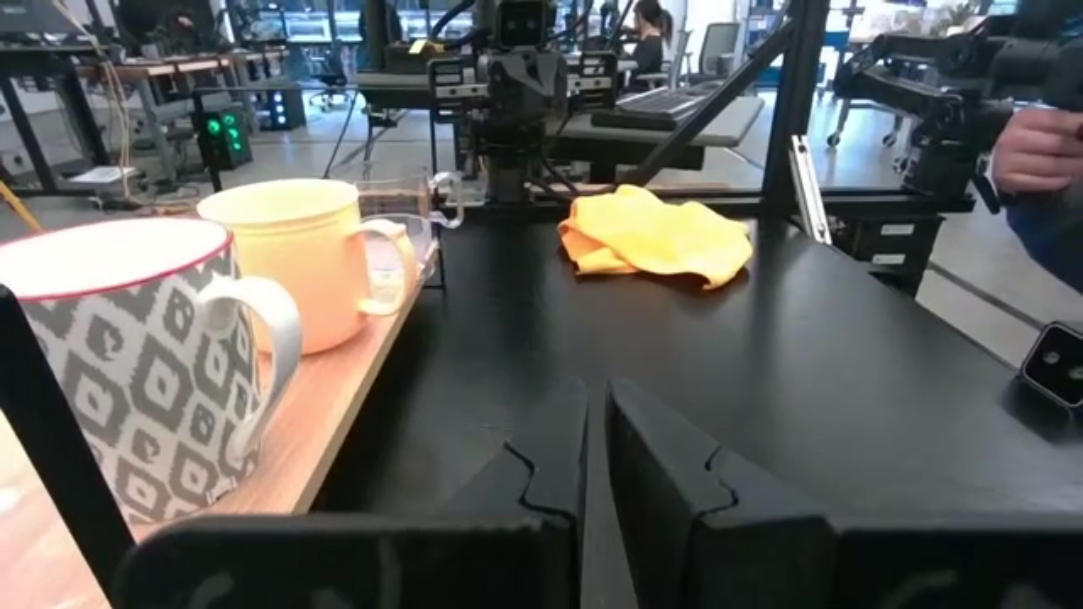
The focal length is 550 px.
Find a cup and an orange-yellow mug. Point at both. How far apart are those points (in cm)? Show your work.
Cup: pixel (129, 288), depth ≈ 15.3 cm
Orange-yellow mug: pixel (291, 219), depth ≈ 27.1 cm
Difference in the image plane ≈ 4.0 cm
Depth difference = 27.1 − 15.3 = 11.8 cm
Straight-line distance = √(difference in the image plane² + depth difference²) = √(4.0² + 11.8²) = 12.5 cm
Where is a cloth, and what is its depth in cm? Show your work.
Pixel: (630, 234)
Edge pixels: (561, 224), (750, 247)
Span in the image = √((750 − 561)² + (247 − 224)²) = 190 px
Physical span ≈ 20.4 cm
Distance from the camera = focal length × physical span ÷ span in the image = 550 × 20.4 ÷ 190 = 59.1 cm
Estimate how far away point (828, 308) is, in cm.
48.9
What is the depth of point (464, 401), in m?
0.36
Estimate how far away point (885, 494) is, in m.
0.29
